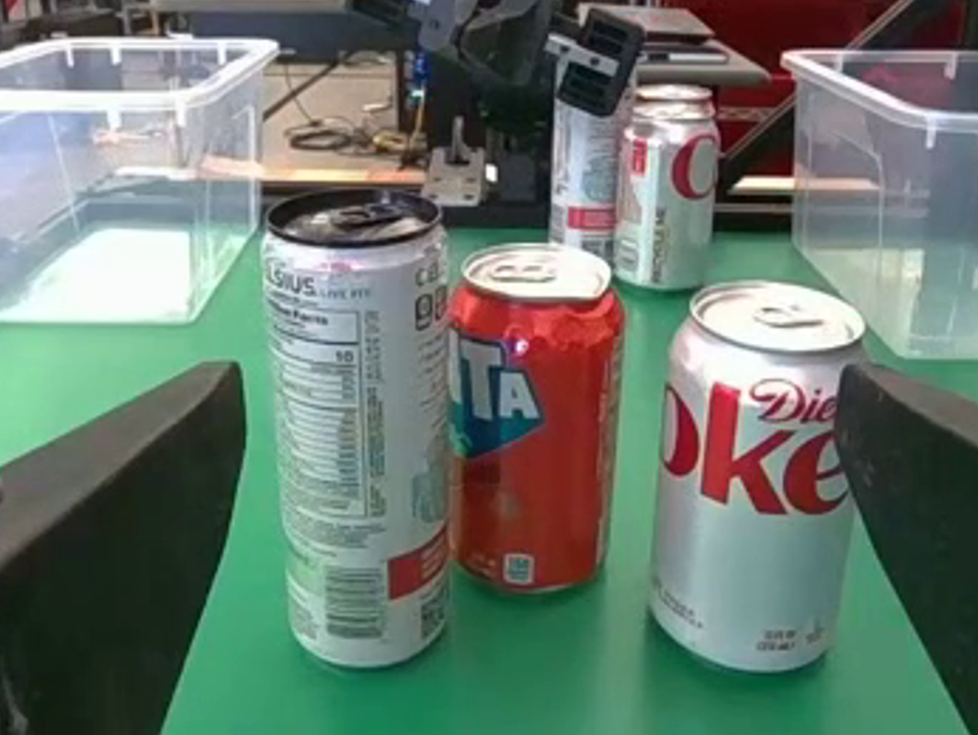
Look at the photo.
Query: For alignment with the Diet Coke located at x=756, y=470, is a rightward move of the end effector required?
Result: yes
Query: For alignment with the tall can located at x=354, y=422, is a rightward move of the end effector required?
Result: no
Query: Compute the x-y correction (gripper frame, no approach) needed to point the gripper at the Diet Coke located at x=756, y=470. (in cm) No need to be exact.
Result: right 8 centimeters; down 11 centimeters
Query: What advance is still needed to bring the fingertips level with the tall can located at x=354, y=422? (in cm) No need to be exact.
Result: about 14 centimeters
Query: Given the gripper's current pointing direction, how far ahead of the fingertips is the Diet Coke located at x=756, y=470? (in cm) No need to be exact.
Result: about 14 centimeters
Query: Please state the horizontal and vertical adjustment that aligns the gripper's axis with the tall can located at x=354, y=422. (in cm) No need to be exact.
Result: left 4 centimeters; down 9 centimeters
